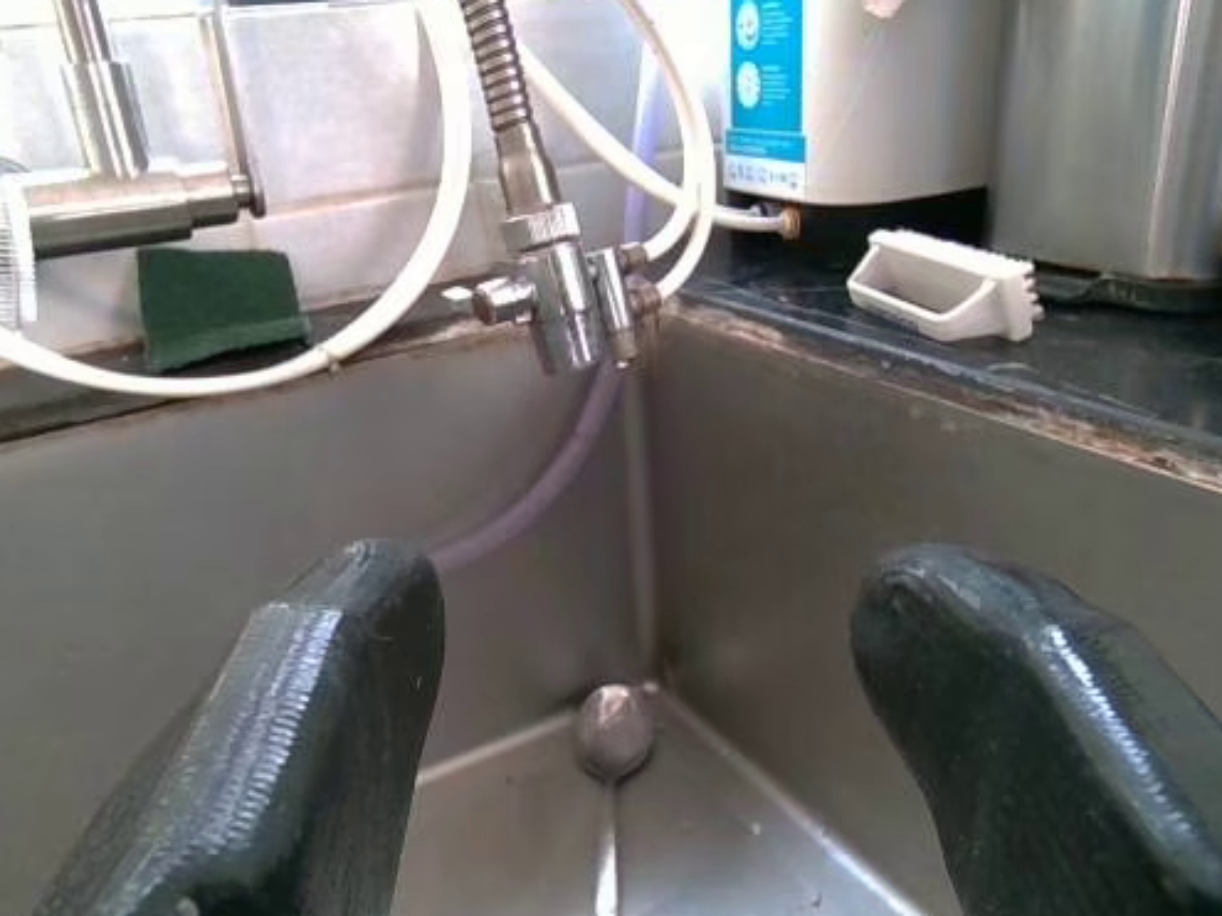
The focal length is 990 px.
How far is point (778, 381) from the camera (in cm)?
37.6
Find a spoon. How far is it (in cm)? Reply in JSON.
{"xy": [615, 734], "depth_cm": 48.7}
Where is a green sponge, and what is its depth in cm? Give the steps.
Location: (208, 302)
Edges: (141, 311), (298, 293)
Span in pixels = sqrt((298 - 141)^2 + (311 - 293)^2) = 158 px
Actual span ≈ 6.2 cm
Depth = focal length * actual span / span in pixels = 990 * 6.2 / 158 = 38.8 cm
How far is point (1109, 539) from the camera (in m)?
0.27
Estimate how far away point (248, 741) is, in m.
0.06
